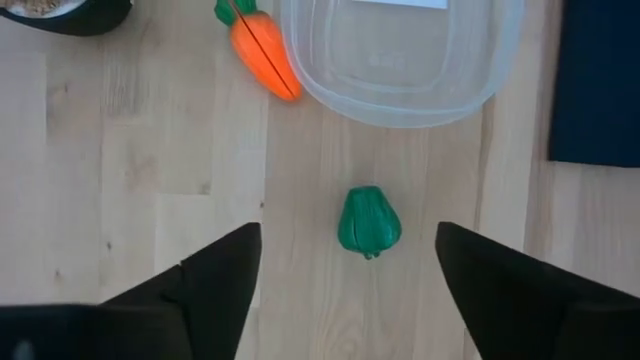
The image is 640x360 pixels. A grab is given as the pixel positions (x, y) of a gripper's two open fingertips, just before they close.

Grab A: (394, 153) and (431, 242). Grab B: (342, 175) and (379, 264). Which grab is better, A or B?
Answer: B

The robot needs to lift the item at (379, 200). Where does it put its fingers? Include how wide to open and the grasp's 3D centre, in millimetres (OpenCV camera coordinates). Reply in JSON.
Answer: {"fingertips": [[321, 215], [411, 228]], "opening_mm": 78, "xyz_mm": [38, 33, 276]}

